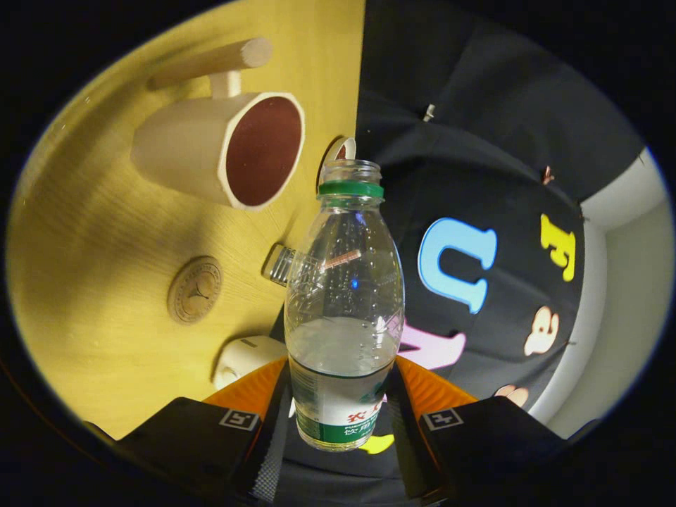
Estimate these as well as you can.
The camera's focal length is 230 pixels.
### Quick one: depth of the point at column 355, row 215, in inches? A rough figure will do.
4 inches.

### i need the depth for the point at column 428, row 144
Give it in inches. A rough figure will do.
32 inches.

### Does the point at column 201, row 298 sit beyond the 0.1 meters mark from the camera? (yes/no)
Yes.

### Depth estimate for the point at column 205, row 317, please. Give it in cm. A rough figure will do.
24 centimeters.

